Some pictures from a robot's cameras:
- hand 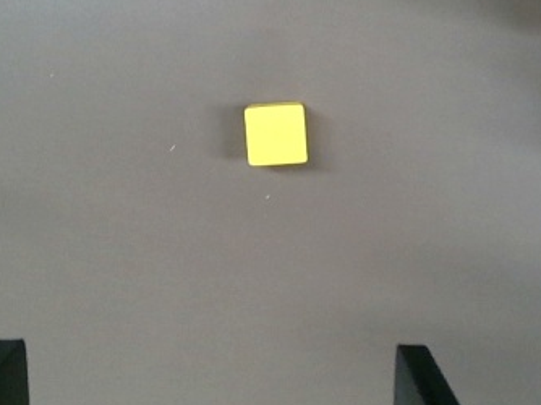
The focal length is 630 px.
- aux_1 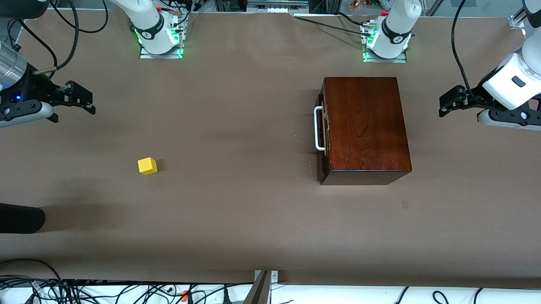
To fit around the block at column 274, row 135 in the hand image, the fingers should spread 53 mm.
